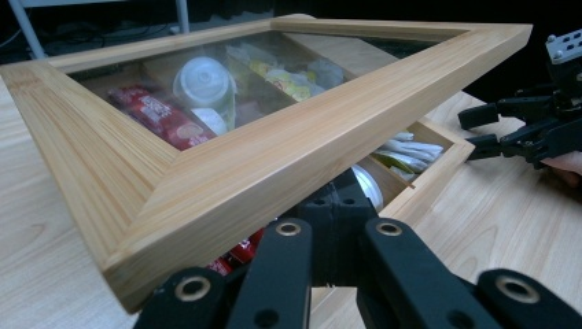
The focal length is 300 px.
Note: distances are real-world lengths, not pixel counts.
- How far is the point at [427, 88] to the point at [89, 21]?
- 91.6 inches
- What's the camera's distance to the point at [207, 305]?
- 2.0 inches
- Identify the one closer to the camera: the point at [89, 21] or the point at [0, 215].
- The point at [0, 215]
